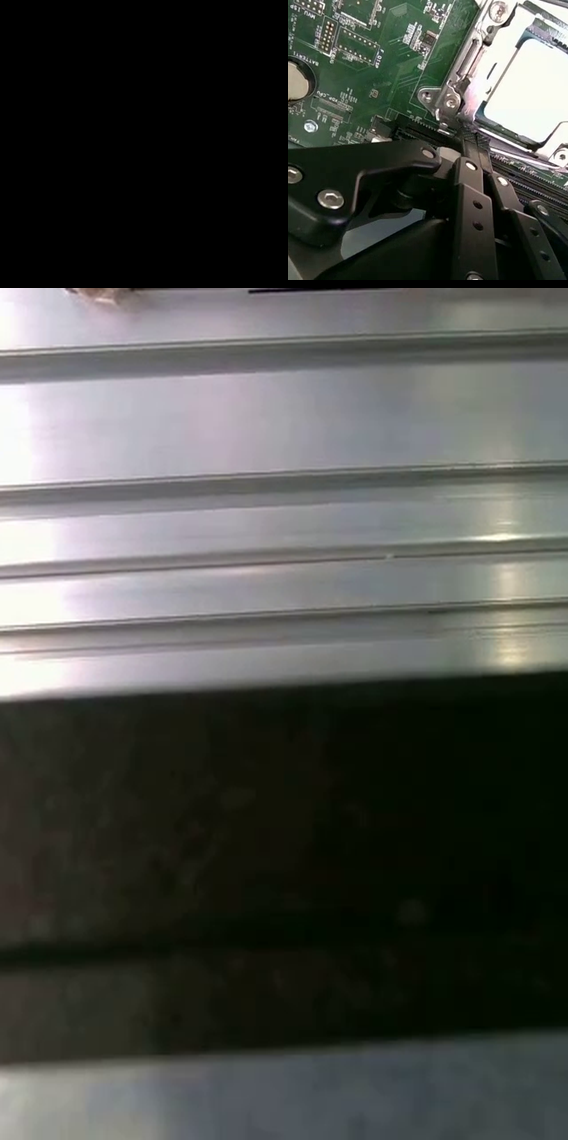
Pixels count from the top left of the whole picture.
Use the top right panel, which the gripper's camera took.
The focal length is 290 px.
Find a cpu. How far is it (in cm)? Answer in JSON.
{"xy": [540, 92], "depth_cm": 14.0}
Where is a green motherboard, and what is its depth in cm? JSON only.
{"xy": [382, 65], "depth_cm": 14.4}
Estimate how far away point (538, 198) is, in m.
0.181
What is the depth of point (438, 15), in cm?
13.1
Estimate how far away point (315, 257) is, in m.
0.067
